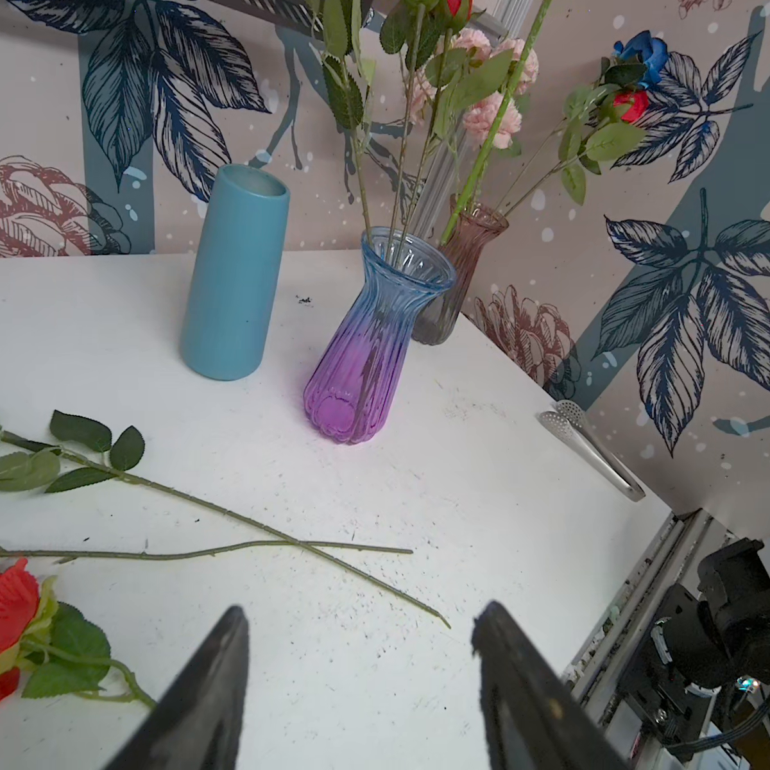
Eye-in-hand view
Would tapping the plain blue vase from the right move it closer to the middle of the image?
no

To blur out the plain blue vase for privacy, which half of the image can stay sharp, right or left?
right

